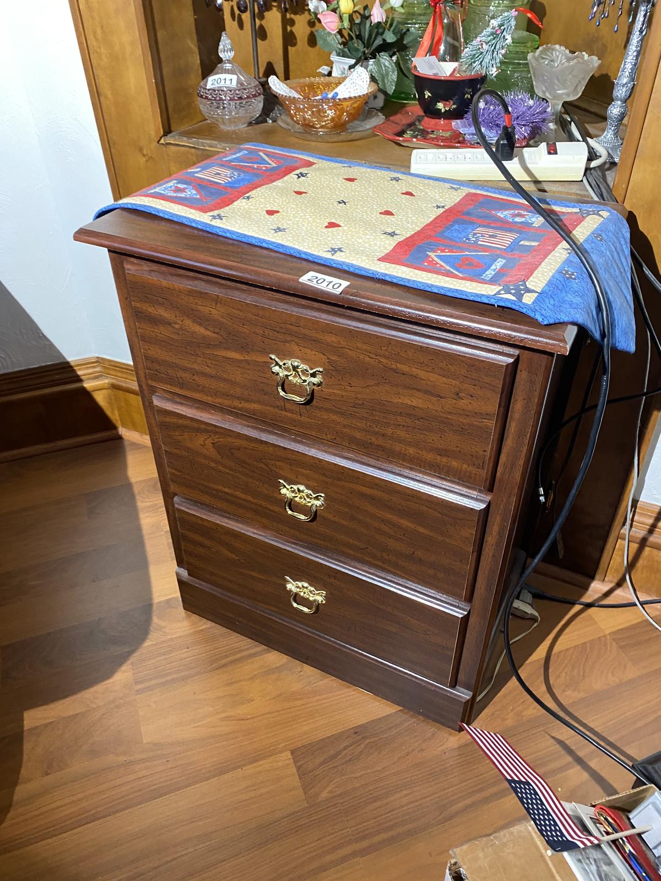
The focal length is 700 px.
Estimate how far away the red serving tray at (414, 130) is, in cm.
110.3
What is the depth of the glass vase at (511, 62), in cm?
113.4
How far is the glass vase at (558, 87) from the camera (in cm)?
104.3
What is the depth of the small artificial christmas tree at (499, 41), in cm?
105.0
